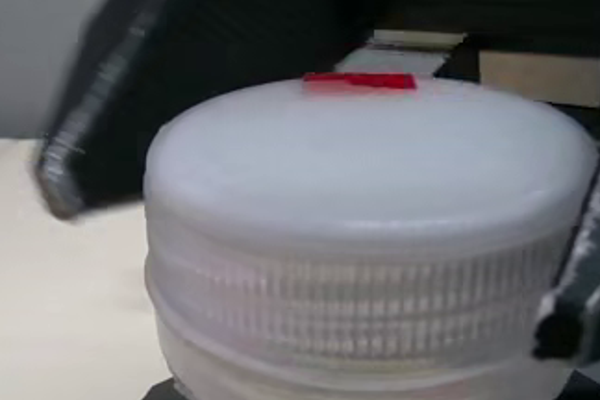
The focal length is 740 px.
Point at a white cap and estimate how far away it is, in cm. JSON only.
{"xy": [282, 230], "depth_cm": 5.1}
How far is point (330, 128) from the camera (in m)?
0.07
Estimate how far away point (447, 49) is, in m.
0.10
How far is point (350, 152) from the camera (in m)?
0.06
